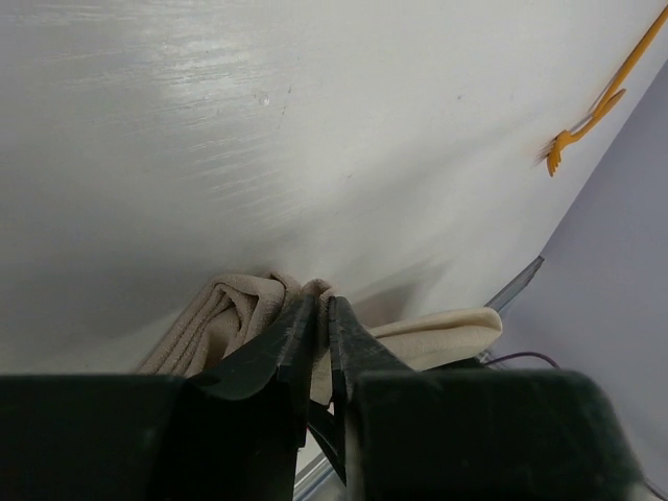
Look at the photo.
### Range to the spot at pixel x=49, y=132? (Unit: cm) Roughly is fine. Digits only.
8

### Give the 3D distance separating the spot at pixel x=49, y=132 and the spot at pixel x=545, y=128. (Unit: cm) Roughly is fine. Digits only.
32

### Which sits further from the lens, the spot at pixel x=360, y=360 or the spot at pixel x=545, y=128?
spot at pixel x=545, y=128

